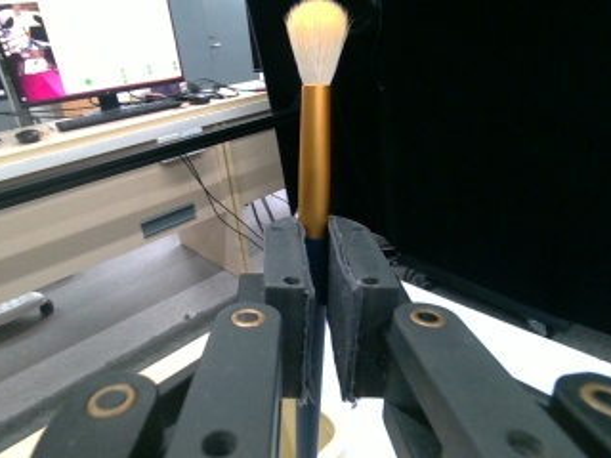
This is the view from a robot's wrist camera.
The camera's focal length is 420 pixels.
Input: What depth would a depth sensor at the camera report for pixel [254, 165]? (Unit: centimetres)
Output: 162 centimeters
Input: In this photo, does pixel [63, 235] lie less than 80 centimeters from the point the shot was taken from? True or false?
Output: False
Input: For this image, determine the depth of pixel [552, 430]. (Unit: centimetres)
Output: 5 centimeters
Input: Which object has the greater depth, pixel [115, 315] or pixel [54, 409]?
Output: Pixel [115, 315]
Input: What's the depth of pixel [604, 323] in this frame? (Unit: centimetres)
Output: 113 centimeters
